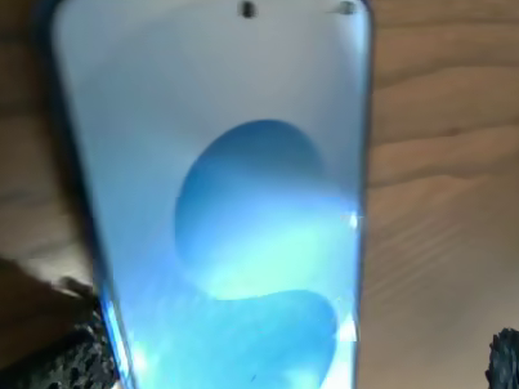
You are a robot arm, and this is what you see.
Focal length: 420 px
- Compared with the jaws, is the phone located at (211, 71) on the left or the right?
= left
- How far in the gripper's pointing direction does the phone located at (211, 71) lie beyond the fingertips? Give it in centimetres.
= 2.2
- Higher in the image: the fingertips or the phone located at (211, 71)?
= the phone located at (211, 71)
